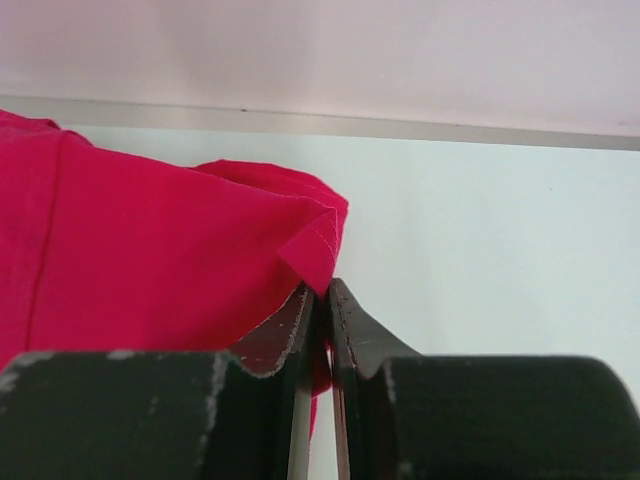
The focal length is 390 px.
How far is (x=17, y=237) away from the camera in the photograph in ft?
0.638

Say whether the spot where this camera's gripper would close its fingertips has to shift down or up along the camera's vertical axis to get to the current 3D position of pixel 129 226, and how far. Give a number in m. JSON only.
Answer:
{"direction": "up", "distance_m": 0.026}

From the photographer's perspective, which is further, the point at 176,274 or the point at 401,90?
the point at 401,90

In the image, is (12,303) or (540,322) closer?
(12,303)

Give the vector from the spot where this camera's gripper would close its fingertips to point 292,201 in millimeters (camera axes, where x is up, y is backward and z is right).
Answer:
(40, -67, -17)

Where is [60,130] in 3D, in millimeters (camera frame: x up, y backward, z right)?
(63, -217, -148)

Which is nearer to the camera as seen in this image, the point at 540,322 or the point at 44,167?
the point at 44,167

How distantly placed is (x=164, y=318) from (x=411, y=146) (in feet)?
0.732

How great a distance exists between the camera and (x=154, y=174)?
0.220m

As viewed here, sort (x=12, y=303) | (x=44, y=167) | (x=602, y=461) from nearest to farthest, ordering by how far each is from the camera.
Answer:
1. (x=602, y=461)
2. (x=12, y=303)
3. (x=44, y=167)

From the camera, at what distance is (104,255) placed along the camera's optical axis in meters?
0.203

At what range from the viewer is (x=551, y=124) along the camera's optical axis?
340mm

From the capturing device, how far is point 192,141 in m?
0.268

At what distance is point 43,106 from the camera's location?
25.0cm

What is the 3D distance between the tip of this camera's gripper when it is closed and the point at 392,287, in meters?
0.126

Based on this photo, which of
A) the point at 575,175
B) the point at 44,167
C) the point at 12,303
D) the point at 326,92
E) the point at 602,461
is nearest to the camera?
the point at 602,461

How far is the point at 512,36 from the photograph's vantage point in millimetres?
242

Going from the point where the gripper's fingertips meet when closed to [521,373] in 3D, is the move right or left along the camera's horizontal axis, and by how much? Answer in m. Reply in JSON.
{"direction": "right", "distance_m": 0.018}

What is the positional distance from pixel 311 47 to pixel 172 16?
79 mm

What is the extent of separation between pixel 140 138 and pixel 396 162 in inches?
7.25

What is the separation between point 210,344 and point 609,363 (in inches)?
11.37

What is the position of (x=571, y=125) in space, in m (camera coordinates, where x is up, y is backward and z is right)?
(0.104, -0.344, 0.219)

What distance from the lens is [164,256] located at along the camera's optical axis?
206 millimetres

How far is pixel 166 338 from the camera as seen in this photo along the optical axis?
0.624 feet

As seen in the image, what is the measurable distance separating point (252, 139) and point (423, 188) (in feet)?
0.438

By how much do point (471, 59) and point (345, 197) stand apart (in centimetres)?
12.4

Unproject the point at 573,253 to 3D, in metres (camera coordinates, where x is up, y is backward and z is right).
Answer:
(-0.009, -0.318, 0.204)
